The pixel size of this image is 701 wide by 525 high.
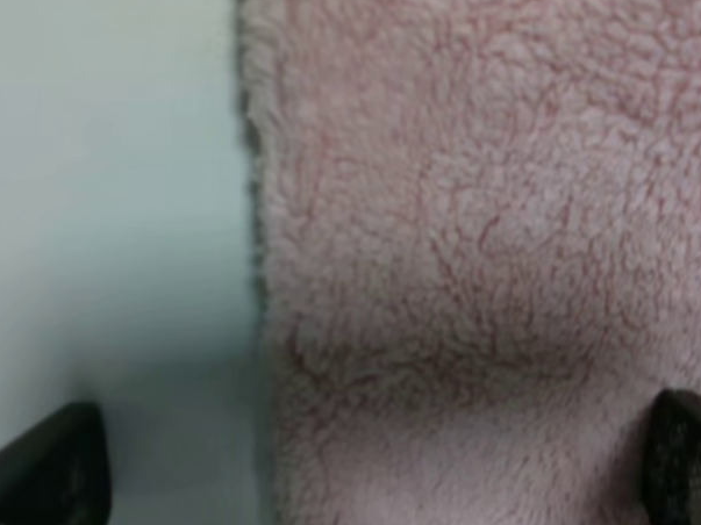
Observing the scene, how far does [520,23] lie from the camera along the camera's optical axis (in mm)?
89

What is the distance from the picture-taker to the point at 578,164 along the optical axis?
97 millimetres

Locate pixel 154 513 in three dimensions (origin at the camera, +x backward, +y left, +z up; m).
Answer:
(-0.122, 0.034, -0.043)

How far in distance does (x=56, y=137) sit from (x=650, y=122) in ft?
0.260

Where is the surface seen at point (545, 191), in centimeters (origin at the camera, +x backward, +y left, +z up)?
(-9.7, -2.7, 1.0)

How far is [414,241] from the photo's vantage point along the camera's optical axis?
9.8 cm

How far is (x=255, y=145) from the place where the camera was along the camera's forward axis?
0.319ft

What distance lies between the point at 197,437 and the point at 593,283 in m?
0.067

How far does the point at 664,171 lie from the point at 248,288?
61 mm

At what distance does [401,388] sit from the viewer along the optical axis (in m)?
0.109

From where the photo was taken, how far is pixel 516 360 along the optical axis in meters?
0.108

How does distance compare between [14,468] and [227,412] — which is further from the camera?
[227,412]

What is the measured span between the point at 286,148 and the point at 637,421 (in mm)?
71

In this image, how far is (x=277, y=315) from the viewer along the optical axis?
0.339 feet

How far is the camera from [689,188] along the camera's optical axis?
0.099 metres

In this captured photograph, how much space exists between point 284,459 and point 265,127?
2.11 inches

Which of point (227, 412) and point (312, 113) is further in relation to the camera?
point (227, 412)

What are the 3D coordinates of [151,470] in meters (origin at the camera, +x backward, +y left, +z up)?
(-0.118, 0.033, -0.035)

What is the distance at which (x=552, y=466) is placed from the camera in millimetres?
116

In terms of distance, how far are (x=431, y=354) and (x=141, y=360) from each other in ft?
0.147
